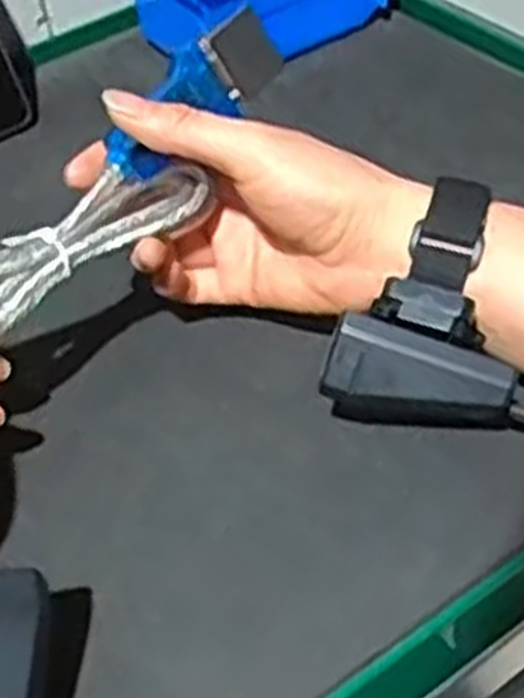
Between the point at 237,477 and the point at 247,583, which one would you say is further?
the point at 237,477

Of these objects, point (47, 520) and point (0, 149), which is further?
point (0, 149)

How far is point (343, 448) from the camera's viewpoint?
0.422 meters

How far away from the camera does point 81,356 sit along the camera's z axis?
49.0 centimetres

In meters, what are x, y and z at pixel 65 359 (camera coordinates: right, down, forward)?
(-0.089, 0.005, 0.486)

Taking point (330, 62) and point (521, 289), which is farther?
point (330, 62)

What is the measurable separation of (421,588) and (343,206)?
0.148 m

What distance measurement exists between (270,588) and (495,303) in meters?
0.136

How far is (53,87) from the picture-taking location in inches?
26.78

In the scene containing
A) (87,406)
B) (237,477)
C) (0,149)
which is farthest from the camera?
(0,149)

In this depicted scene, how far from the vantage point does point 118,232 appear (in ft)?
1.410

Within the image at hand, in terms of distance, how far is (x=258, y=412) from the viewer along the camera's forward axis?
44.1cm

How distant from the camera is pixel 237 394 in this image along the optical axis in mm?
451

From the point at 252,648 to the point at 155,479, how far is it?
9.0 centimetres

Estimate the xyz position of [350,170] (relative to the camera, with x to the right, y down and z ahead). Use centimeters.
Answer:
(3.5, -7.0, 41.9)

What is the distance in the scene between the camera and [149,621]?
36.9 centimetres

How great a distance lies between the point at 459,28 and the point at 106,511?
394 mm

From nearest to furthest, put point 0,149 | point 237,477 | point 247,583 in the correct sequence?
1. point 247,583
2. point 237,477
3. point 0,149

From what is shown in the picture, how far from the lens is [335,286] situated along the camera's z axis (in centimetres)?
42.9

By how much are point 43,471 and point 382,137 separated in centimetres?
28.4

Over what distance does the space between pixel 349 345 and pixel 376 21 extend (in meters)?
0.363

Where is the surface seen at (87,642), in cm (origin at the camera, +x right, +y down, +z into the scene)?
(-6.2, 10.4, 36.8)

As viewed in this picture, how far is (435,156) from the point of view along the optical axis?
56.9 cm
